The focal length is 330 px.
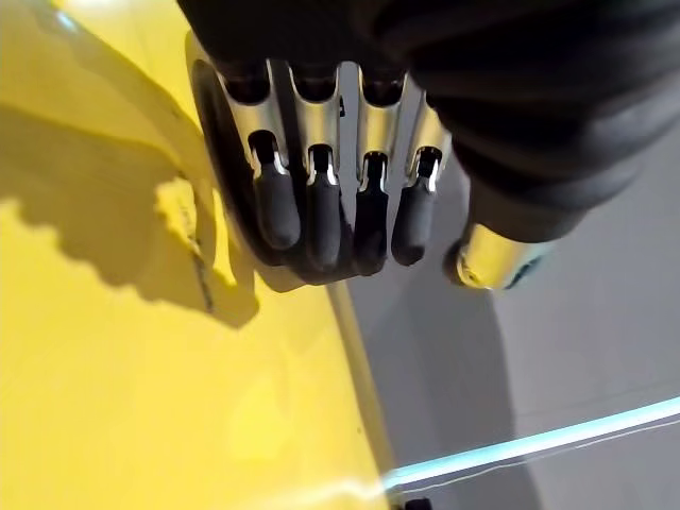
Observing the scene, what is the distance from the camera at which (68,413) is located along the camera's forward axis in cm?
6.9

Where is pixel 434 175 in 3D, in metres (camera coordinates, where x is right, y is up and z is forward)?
(0.034, 0.039, 0.131)

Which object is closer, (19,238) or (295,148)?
(19,238)

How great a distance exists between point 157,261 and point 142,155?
41mm

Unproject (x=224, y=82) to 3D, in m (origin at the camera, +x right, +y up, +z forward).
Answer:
(-0.030, 0.047, 0.081)

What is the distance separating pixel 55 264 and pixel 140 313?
21mm

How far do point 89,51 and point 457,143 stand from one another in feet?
0.409

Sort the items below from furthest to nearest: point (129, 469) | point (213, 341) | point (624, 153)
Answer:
point (213, 341), point (129, 469), point (624, 153)

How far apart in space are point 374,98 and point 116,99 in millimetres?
90

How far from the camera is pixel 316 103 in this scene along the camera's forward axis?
0.319ft

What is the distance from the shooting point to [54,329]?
72mm

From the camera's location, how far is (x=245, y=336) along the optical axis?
0.142 meters

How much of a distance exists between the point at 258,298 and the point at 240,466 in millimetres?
72

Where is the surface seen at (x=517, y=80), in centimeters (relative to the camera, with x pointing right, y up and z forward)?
(2.2, 2.5, 4.2)

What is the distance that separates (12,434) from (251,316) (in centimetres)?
9.3

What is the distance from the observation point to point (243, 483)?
113 mm

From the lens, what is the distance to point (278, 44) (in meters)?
0.061

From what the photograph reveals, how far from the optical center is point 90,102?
0.337 feet

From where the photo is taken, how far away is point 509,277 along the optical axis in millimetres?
103

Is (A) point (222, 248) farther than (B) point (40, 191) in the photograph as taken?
Yes

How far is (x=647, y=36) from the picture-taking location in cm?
4.5

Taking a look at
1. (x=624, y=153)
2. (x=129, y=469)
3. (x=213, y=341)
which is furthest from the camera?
(x=213, y=341)
